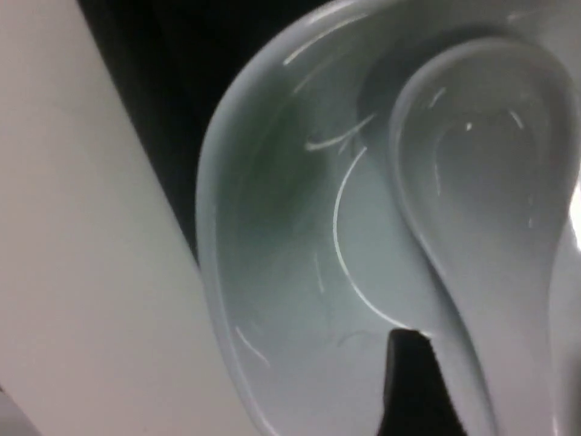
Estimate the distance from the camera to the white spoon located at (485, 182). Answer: It's 14.4 centimeters away.
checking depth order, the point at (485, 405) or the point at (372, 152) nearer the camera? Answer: The point at (372, 152), I think.
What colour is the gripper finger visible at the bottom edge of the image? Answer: The gripper finger is black.
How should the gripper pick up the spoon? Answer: The gripper should grasp the spoon gently by its handle, as its smooth surface may be slippery.
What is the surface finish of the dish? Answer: Smooth and glossy, without visible decoration
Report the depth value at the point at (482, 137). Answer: Its depth is about 13.8 centimeters.
